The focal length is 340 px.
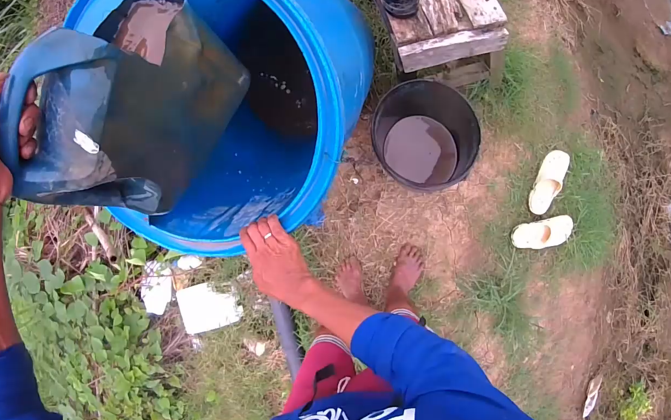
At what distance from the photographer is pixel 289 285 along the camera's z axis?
0.514 metres

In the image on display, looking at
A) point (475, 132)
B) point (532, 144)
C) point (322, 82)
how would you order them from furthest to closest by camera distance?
point (532, 144) > point (475, 132) > point (322, 82)

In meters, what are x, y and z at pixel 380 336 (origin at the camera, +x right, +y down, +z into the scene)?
(0.061, 0.159, 0.404)

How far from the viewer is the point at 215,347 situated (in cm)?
130.6

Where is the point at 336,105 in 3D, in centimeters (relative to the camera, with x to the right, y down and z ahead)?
(0.4, -13.5, 42.0)

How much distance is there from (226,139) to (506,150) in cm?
102.5

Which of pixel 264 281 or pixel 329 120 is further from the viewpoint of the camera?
pixel 264 281

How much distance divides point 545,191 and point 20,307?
2.750 meters

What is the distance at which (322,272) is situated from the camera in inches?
51.70

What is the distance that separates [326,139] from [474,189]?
35.82 inches

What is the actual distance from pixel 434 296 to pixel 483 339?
0.299m

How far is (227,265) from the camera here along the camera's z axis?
1.315 meters

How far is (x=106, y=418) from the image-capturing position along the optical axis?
4.297 feet

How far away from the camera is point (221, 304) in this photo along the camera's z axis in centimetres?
130.1

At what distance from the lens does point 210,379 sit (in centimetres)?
130.1

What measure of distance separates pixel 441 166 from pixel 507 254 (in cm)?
41.2

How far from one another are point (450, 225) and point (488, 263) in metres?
0.214

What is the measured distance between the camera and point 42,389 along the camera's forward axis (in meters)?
1.639

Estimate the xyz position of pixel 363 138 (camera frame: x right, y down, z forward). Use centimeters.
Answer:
(11.6, -28.1, 129.6)

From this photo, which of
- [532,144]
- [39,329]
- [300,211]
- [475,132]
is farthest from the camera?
[39,329]

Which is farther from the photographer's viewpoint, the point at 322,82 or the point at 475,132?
the point at 475,132

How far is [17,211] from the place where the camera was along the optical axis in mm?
1405

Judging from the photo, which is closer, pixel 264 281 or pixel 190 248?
pixel 264 281
